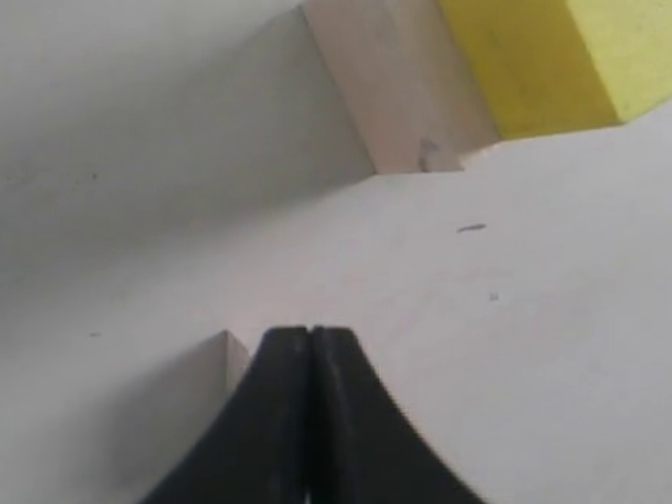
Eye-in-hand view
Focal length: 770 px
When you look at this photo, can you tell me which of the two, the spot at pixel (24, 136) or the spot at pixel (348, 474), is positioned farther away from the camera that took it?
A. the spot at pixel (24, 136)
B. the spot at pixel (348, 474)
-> A
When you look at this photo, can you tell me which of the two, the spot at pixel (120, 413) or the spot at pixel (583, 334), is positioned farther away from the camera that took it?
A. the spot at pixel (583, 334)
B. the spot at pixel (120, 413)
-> A
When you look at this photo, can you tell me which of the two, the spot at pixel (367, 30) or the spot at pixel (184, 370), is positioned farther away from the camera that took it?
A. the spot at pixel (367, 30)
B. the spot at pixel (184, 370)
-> B
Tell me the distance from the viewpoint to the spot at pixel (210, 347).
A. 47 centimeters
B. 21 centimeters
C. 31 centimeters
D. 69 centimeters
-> C
